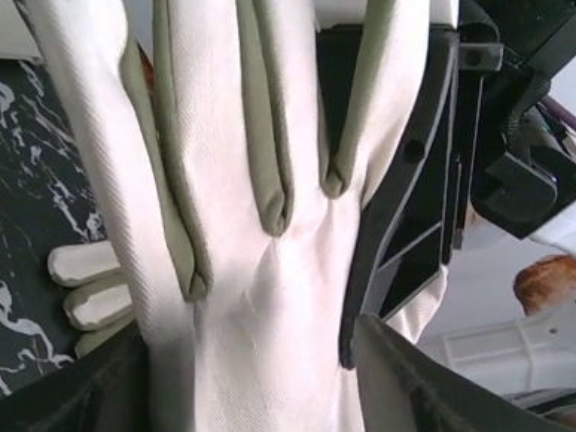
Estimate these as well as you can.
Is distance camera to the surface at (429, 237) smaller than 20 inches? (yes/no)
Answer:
yes
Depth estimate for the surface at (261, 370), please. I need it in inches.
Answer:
6.4
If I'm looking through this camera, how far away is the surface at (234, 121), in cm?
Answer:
14.2
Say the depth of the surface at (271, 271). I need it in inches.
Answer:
6.5
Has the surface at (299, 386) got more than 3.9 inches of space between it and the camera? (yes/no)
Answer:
yes
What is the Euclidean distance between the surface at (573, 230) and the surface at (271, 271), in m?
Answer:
0.274
